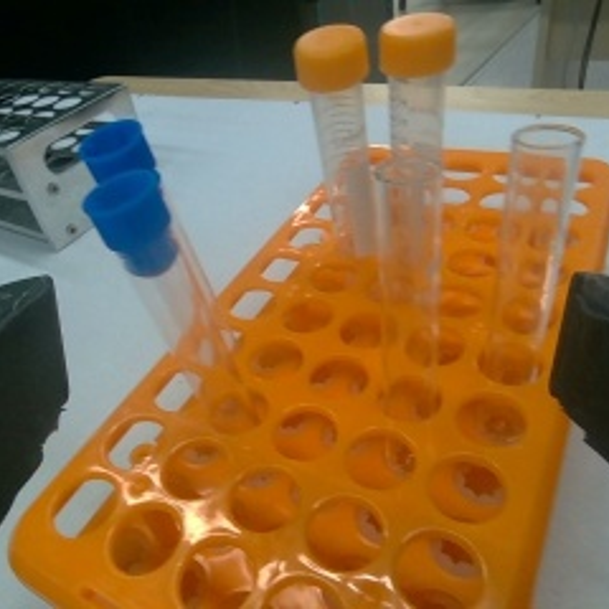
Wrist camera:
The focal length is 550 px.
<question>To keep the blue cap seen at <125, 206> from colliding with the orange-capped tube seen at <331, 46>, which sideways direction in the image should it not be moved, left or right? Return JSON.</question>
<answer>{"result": "right"}</answer>
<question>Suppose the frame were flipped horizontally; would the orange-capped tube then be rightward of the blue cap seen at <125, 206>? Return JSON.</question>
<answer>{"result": "no"}</answer>
